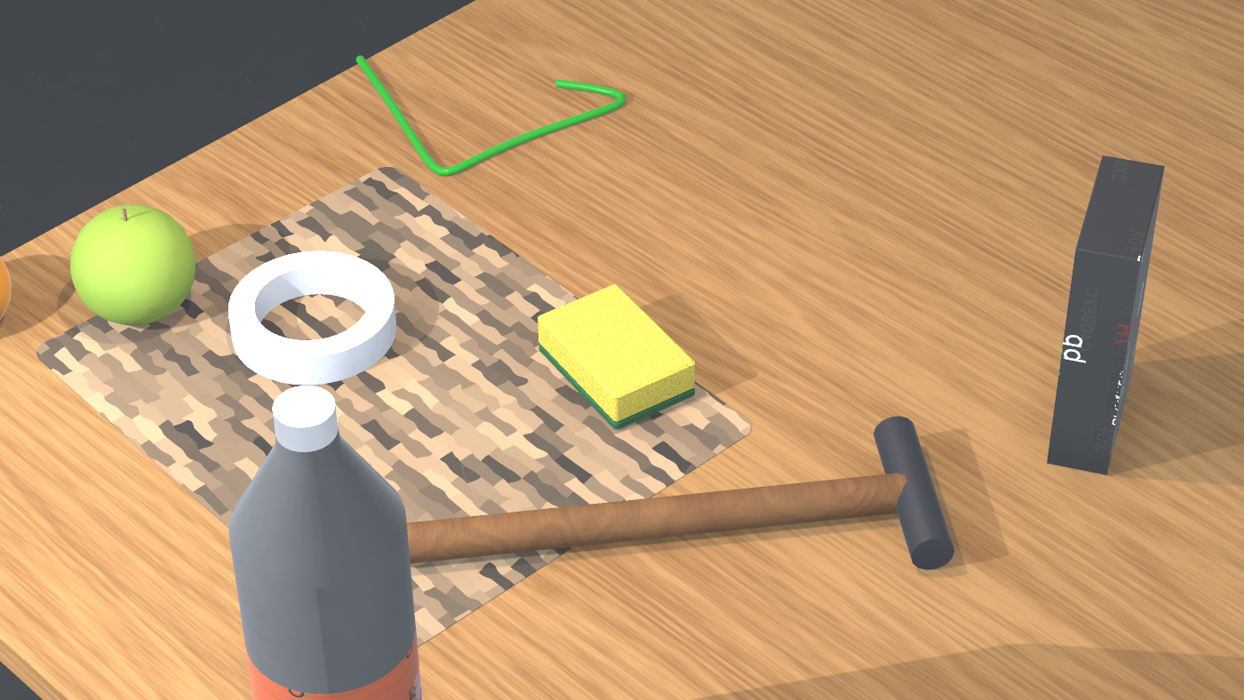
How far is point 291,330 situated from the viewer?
5.834 ft

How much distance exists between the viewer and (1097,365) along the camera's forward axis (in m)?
1.611

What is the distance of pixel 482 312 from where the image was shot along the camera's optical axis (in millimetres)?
1791

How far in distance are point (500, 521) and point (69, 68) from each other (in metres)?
1.729

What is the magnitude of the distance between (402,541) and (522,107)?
0.721 m

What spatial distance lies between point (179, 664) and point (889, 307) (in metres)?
0.546

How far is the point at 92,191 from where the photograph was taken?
9.796ft

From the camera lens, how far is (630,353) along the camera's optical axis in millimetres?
1712

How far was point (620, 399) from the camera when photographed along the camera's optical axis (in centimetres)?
168.4

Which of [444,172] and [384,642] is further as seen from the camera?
[444,172]

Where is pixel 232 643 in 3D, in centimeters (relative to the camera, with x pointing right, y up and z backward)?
(-23.1, -17.4, -156.5)

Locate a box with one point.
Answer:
(1104, 314)

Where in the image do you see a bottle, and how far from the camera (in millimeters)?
(323, 567), 1276 millimeters

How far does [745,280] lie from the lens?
1.815m

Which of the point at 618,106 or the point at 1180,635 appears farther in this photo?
the point at 618,106

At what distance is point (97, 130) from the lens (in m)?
3.074

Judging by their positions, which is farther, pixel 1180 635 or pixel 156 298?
pixel 156 298

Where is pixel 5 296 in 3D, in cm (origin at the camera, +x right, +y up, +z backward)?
(-41.1, 3.6, -175.9)

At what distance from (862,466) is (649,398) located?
0.144m
